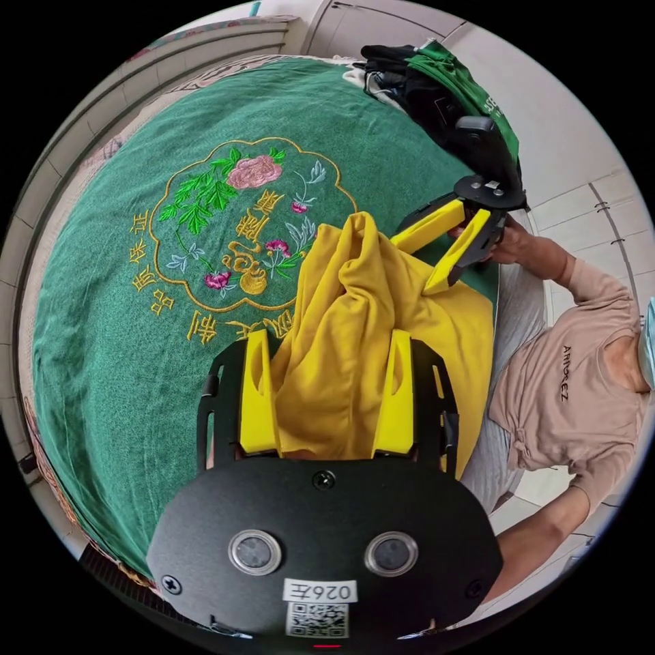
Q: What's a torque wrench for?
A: It tightens a bolt or nut to a set torque so it's neither too loose nor overtightened.
Q: What's the distance between the embroidered flower emblem seen at [232, 218] and the surface at [260, 427] (cm)? Leave out the unit.
A: 18.3
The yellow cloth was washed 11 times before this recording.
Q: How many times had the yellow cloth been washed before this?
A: 11 times
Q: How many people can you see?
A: One
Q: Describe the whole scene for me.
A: A fisheye view looks past a black gripper with yellow jaws at a yellow cloth lying on a green cover embroidered with flowers and Chinese characters. A person in a pinkish-tan T-shirt sits on the right, holding a second gripper of the same kind near the cloth. A pile of dark and green clothing sits at the far edge of the cover.
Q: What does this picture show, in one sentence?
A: A person in a T-shirt is using hand-held grippers with yellow jaws to handle a yellow cloth on a green embroidered cover.
